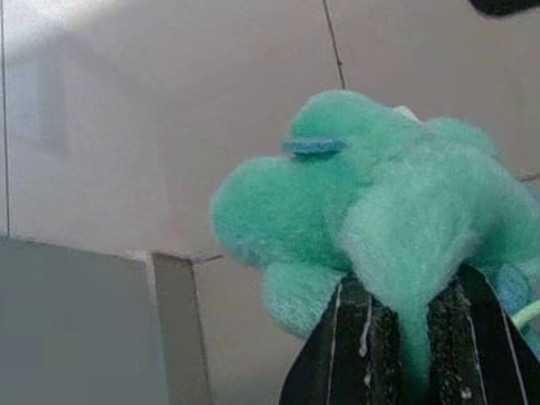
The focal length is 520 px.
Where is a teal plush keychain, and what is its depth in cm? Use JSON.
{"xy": [383, 194], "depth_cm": 9.4}
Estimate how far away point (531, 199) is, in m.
0.104
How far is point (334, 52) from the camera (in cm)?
80.8
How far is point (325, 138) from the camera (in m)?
0.120
